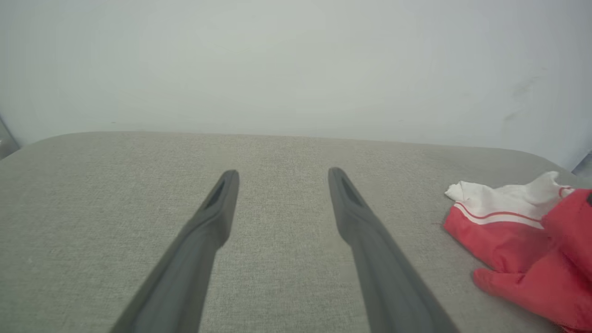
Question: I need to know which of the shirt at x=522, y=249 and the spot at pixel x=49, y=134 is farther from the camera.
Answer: The spot at pixel x=49, y=134 is the farther one.

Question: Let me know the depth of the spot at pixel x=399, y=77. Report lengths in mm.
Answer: That's 564 millimeters.

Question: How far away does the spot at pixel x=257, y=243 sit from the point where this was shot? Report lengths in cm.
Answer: Estimated at 22.7 centimeters.

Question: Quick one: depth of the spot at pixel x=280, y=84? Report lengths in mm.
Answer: Depth: 544 millimeters.

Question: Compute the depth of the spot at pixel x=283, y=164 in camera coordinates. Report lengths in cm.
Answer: That's 34.4 centimeters.

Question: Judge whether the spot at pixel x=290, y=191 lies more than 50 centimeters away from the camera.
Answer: no

